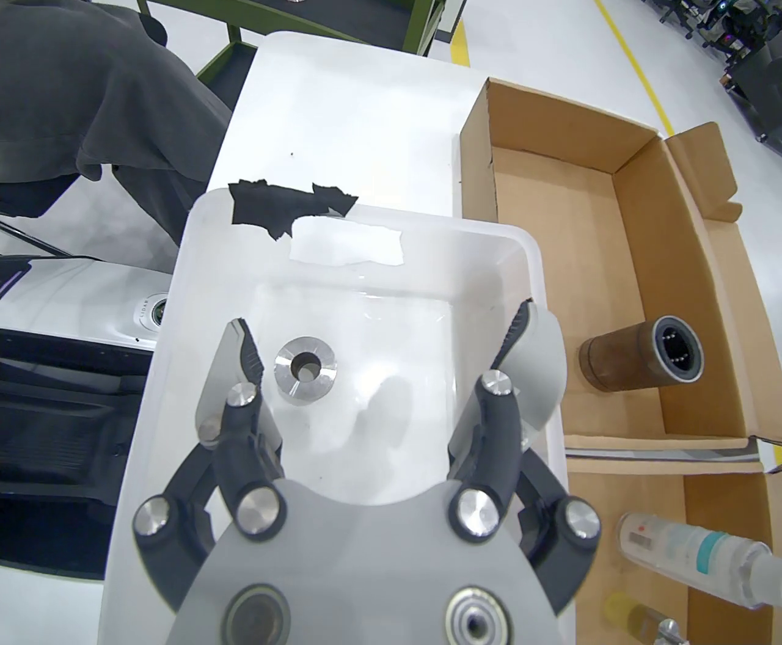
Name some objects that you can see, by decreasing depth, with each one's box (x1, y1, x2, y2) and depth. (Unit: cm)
white plastic bin: [161, 189, 545, 504]; 25.6 cm
brown metal cylinder: [579, 316, 704, 392]; 21.6 cm
silver metal ring: [274, 337, 337, 403]; 18.8 cm
black tape: [228, 180, 358, 240]; 16.3 cm

